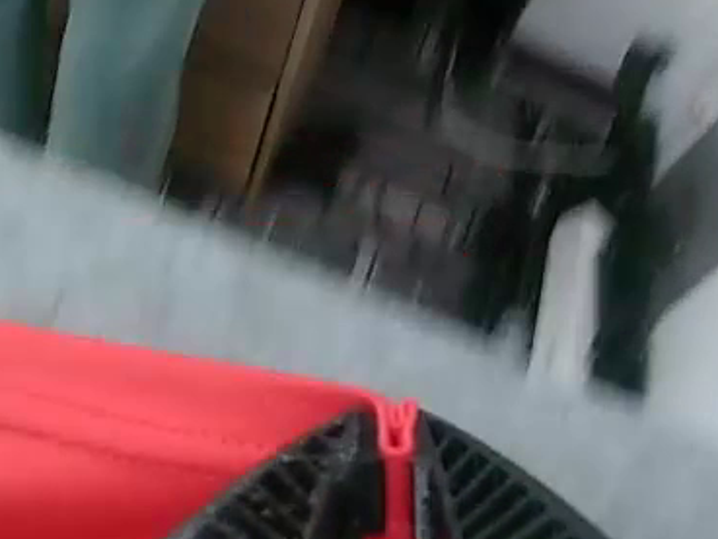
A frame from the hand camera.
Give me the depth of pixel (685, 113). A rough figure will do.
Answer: Approximately 1.57 meters.
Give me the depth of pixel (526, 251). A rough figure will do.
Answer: Approximately 1.63 meters.
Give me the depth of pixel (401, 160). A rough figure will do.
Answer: Approximately 1.70 meters.
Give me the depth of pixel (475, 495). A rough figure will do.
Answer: Approximately 0.11 meters.
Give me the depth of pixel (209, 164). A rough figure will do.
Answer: Approximately 1.56 meters.
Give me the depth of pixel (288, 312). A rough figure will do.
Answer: Approximately 0.38 meters.
